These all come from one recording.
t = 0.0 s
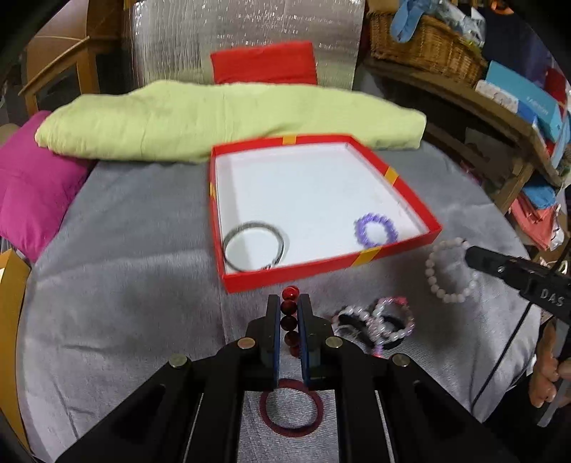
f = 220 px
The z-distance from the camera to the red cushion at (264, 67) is 63.4 centimeters.
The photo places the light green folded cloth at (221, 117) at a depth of 33.7 centimeters.
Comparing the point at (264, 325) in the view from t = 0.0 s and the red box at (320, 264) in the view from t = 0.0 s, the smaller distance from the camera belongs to the point at (264, 325) in the view from t = 0.0 s.
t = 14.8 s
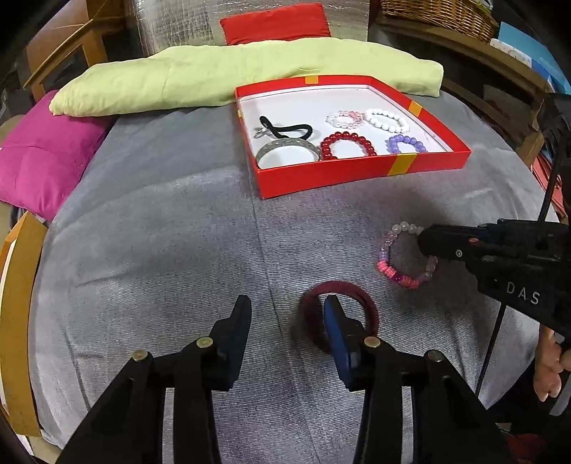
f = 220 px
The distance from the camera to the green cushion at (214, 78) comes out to 28.0 centimeters.
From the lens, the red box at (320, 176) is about 17.7 centimeters away.
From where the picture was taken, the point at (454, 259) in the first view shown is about 23.3 centimeters away.
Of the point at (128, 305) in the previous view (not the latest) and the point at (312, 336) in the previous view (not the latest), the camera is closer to the point at (312, 336) in the previous view (not the latest).
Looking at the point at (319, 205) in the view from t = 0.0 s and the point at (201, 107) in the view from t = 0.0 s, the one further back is the point at (201, 107) in the view from t = 0.0 s.
